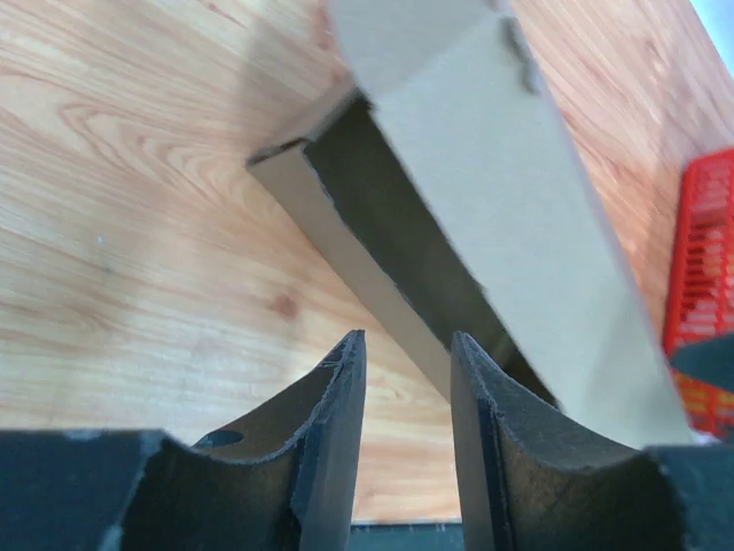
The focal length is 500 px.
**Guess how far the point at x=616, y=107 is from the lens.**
523 millimeters.

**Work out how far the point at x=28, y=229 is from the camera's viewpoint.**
213 millimeters.

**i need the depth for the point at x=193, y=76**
253 millimeters.

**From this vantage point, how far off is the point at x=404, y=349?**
325 millimeters.

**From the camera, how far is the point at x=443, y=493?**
350 millimeters.

